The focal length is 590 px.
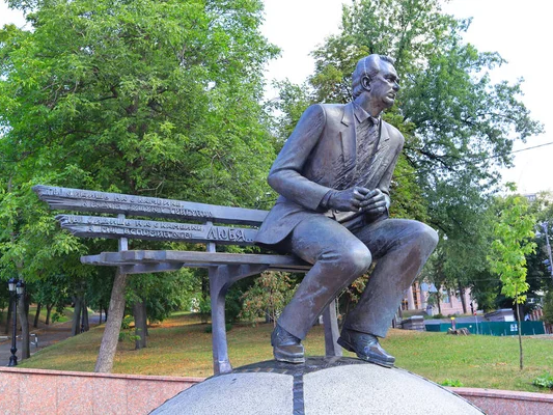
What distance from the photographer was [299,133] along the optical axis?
4.06m

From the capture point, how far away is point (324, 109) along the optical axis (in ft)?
13.3

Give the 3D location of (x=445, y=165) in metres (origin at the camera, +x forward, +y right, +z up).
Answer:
(25.42, 7.28, 1.81)

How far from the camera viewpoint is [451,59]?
2419 centimetres

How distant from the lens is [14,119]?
14.4 m

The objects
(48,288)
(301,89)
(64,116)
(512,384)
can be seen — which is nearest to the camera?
(512,384)

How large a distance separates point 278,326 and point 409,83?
23.1 m

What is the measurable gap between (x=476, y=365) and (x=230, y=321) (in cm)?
2028

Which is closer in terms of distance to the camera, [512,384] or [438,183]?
[512,384]

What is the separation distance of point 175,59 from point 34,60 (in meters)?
3.48

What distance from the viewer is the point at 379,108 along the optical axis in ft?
13.7

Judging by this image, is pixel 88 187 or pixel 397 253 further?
pixel 88 187

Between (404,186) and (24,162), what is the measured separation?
1214cm

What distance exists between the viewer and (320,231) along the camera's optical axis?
12.2 ft

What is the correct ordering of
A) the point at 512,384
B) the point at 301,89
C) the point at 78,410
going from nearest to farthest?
the point at 78,410, the point at 512,384, the point at 301,89

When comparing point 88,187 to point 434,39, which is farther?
point 434,39

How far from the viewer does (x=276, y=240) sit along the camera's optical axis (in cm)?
397

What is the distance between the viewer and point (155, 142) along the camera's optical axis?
13.0 metres

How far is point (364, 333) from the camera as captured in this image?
12.5 feet

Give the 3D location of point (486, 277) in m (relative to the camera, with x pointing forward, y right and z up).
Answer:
(50.11, 17.80, -5.95)

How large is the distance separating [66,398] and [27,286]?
23123mm

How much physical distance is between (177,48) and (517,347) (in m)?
14.5

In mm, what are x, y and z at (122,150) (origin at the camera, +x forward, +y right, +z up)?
(15119, -3922, 1444)
